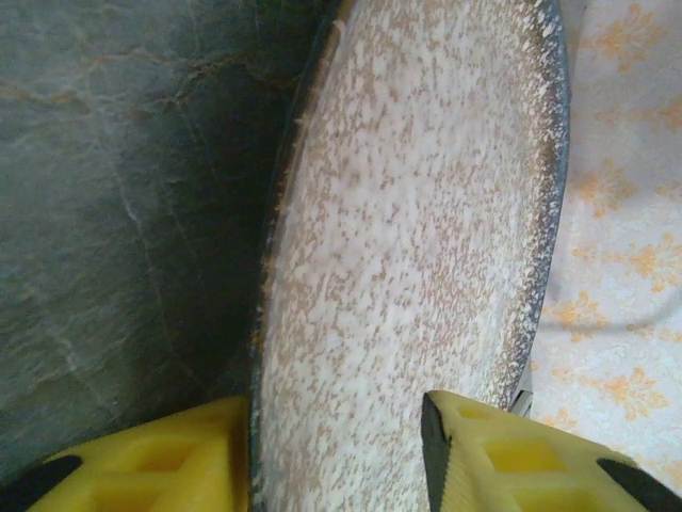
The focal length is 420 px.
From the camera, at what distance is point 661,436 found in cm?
43.4

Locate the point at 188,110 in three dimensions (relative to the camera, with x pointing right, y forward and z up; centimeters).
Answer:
(-2.7, 7.6, 2.7)

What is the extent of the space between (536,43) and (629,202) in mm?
299

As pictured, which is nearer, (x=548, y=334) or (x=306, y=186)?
(x=306, y=186)

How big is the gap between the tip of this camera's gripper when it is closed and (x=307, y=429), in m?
0.01

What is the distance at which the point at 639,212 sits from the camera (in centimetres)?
41.7

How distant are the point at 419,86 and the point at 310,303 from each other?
0.08 m

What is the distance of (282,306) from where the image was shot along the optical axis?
83mm

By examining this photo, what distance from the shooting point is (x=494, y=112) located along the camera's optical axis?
0.19m

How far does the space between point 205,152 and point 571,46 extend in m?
0.48

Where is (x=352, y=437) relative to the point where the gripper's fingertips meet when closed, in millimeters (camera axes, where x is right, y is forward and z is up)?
(4, 33, -20)

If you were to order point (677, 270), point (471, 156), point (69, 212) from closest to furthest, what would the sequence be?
point (69, 212) < point (471, 156) < point (677, 270)

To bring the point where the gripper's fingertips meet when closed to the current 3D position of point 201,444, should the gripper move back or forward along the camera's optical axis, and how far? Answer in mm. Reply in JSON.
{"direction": "back", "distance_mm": 25}

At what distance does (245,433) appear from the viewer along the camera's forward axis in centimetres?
8.5

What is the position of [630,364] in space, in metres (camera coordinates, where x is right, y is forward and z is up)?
(0.313, 0.441, -0.114)

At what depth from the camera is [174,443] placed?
7.2 centimetres

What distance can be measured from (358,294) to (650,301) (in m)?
0.44

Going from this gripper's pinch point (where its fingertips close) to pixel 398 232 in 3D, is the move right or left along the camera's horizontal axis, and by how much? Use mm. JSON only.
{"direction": "right", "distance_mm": 18}

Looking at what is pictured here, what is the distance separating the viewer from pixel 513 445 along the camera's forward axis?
0.07m

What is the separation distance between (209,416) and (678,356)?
503 mm

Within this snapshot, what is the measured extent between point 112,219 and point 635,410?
546 millimetres

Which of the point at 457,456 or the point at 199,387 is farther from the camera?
the point at 199,387

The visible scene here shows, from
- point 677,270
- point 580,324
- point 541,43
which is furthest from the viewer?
point 580,324

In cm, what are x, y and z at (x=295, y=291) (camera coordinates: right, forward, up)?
(-0.8, 8.8, -0.7)

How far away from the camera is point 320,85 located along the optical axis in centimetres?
6.6

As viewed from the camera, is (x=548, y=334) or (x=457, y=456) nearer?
(x=457, y=456)

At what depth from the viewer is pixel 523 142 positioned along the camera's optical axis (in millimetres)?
228
